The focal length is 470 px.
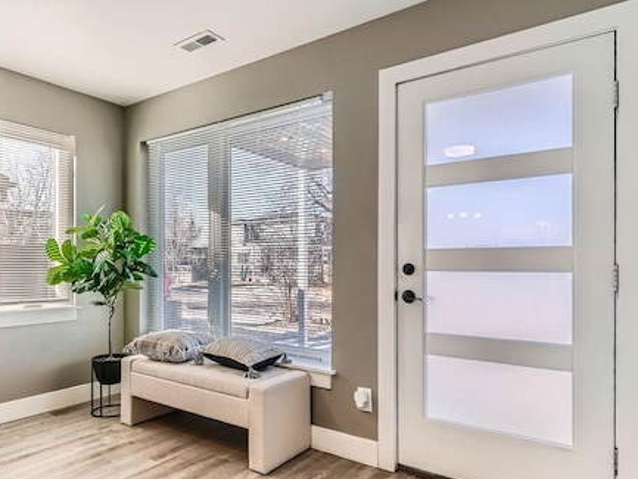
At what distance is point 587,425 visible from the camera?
7.04 feet

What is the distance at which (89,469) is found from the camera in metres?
2.39

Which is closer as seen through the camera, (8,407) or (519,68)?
(519,68)

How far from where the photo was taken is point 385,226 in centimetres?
267

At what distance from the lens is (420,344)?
255cm

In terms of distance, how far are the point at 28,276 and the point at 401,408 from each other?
2.77 m

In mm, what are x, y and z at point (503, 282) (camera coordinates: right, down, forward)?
(874, 212, 2385)

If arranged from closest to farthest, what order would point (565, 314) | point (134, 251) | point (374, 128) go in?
point (565, 314)
point (374, 128)
point (134, 251)

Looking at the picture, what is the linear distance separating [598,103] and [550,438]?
148 cm

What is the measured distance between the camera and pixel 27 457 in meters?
2.49

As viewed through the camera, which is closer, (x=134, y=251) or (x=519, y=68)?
(x=519, y=68)

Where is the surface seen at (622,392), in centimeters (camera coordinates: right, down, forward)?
(124, 64, 208)

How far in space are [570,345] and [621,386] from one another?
234 mm

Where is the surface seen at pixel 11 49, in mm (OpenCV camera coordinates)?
(-1988, -1226, 2917)

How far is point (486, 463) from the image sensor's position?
2349mm

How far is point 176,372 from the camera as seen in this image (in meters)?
2.86

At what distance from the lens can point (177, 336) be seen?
3.11 m

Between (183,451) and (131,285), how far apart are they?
1.33m

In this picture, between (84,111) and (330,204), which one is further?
(84,111)

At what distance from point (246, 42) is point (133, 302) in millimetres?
2314

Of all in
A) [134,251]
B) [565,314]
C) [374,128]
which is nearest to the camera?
[565,314]

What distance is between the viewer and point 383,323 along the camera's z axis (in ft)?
8.67

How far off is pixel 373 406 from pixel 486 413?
592mm
